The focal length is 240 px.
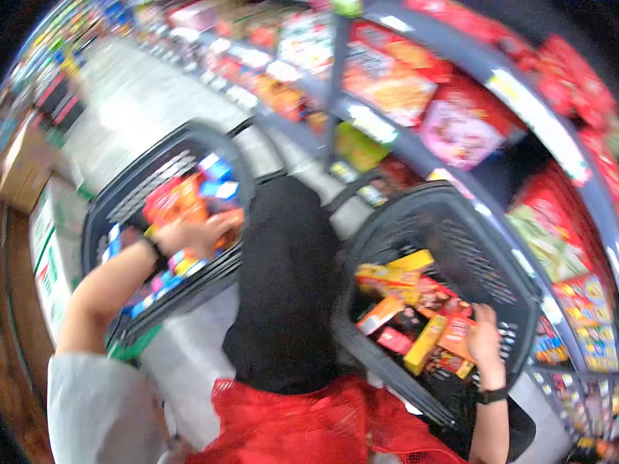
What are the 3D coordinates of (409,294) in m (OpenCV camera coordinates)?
(0.248, 0.154, 0.544)

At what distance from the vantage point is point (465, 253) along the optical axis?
0.484 m

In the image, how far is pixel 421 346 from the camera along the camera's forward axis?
459 millimetres

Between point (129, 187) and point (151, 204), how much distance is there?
8.3cm

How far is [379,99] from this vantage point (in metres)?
0.461

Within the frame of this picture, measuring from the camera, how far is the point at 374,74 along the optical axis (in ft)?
1.350

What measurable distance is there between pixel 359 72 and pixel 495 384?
2.168 feet

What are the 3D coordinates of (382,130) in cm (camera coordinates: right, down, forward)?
(15.9, -23.1, 48.6)

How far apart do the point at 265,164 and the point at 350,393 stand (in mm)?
427

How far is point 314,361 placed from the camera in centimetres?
32.9

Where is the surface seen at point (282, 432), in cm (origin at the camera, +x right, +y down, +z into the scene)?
(-3.9, 24.8, 21.7)

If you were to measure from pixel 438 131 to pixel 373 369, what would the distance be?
1.525 feet

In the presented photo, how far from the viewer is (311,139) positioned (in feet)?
2.783

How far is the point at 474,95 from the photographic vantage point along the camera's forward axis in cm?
30.7

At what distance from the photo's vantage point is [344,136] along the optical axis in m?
0.677

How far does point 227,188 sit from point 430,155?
438 millimetres

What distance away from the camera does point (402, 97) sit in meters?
0.421

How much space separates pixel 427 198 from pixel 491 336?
0.294m
